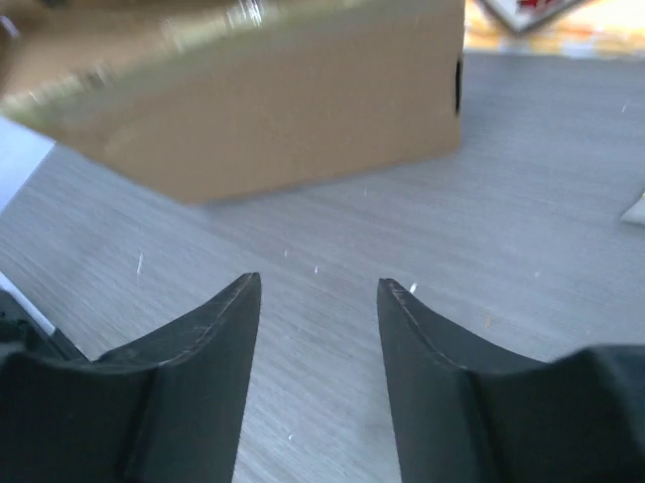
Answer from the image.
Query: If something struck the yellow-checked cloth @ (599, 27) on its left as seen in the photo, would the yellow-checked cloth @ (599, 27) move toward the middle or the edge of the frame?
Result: the edge
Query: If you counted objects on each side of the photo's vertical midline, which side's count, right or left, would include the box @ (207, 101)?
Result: left
